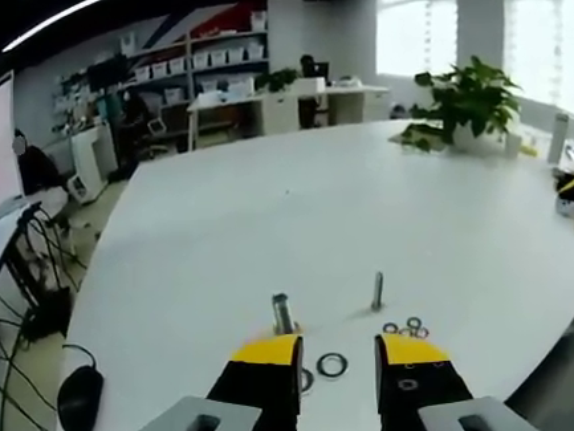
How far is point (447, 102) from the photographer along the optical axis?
0.77m

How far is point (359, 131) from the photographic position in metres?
1.14

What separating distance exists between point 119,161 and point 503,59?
466.7cm

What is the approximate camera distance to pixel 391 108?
328.9 centimetres

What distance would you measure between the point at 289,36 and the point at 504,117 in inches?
190.27

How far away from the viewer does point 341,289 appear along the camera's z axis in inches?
14.80

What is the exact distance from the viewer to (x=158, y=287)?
1.366ft

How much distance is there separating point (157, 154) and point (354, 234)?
394.1cm

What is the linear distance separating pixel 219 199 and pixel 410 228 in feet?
1.44

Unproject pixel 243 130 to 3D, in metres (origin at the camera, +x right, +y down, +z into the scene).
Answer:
(-0.659, -1.213, 3.914)

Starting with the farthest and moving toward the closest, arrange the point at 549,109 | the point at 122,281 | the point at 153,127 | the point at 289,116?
the point at 153,127, the point at 289,116, the point at 549,109, the point at 122,281

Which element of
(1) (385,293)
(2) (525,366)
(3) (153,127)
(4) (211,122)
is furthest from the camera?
(4) (211,122)

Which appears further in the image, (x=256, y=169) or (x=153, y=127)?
(x=153, y=127)

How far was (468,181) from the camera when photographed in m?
0.63

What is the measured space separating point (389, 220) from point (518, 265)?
0.855ft

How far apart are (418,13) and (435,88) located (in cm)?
283.7

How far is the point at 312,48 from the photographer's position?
4.62 m

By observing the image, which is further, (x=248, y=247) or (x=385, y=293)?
(x=248, y=247)

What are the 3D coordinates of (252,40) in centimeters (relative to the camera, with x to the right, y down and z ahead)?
(-75.5, -315.2, 439.0)

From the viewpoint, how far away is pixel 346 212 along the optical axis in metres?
0.55

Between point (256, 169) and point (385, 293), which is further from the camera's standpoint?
point (256, 169)

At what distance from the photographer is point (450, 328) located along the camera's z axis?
0.28 meters

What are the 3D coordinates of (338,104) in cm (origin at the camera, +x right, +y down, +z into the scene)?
(68.4, -155.7, 365.5)
